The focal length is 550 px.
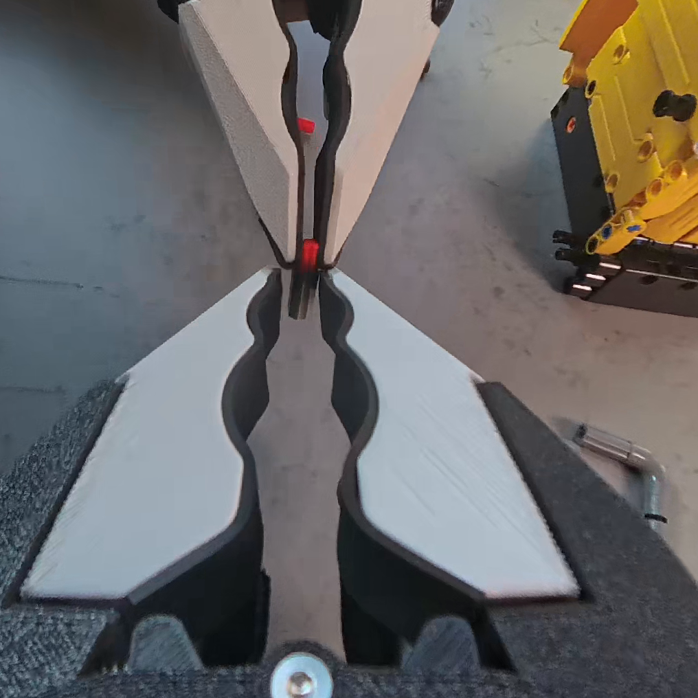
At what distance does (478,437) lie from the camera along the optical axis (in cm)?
8.7

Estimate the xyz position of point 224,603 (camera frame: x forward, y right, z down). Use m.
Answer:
(0.074, -0.017, 0.034)

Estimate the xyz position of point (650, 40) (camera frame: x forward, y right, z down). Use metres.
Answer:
(0.183, 0.096, -0.100)

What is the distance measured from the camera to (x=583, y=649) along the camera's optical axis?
62 mm

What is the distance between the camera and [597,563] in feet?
0.231

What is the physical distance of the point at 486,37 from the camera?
11.26 inches

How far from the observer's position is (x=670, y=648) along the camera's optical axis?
0.062 meters

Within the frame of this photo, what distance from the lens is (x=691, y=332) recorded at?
9.17 inches

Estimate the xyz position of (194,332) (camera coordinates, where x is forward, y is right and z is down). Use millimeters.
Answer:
(106, -31, -3)

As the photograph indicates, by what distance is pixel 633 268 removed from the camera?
0.206m

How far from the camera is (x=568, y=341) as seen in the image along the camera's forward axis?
21.7cm

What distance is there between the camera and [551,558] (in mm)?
71
